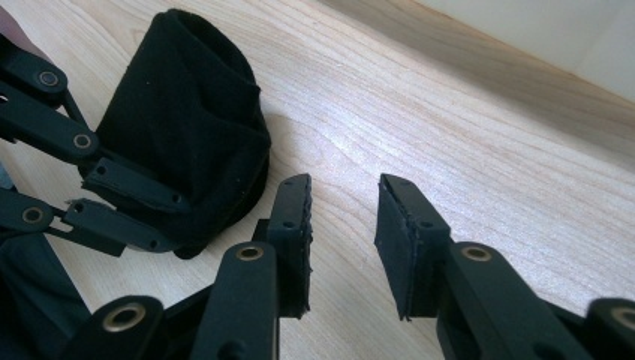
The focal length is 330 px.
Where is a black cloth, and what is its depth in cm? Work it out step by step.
Position in the image: (181, 123)
Edge pixels: (114, 96), (266, 177)
Span in pixels = sqrt((266 - 114)^2 + (177 - 96)^2) = 172 px
True span ≈ 7.0 cm
Depth = focal length * true span / span in pixels = 330 * 7.0 / 172 = 13.4 cm
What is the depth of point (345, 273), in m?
0.131
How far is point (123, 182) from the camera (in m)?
0.117
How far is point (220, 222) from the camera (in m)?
0.135
